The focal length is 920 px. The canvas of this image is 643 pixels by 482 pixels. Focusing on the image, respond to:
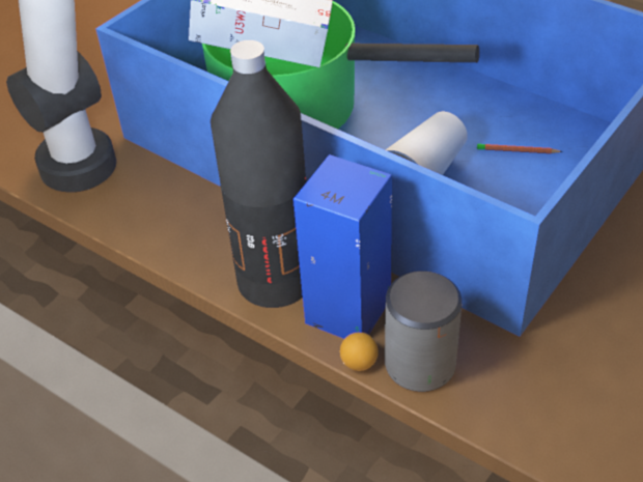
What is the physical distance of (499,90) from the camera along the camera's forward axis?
128.7 centimetres

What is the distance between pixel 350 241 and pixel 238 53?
7.97 inches

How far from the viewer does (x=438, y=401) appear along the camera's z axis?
934mm

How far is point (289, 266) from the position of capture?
0.992m

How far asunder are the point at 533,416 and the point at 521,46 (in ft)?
1.814

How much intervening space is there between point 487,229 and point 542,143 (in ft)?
1.105

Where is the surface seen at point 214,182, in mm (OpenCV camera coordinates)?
(-137, -74, 1182)

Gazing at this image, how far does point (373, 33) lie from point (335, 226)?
0.608 metres

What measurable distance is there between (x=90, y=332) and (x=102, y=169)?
34.94 inches

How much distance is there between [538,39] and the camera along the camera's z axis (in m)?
1.221

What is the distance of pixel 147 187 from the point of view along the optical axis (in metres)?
1.182

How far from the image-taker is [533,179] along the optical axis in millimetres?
1155

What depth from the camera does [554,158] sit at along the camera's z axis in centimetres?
118.3

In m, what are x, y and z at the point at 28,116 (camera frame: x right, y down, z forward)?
(-0.350, -0.149, 1.119)

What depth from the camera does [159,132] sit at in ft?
3.901

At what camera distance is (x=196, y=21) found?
3.652 feet

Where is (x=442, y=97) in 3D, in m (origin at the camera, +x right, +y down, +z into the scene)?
(0.168, -0.200, 1.281)

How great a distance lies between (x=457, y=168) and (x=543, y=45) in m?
0.213
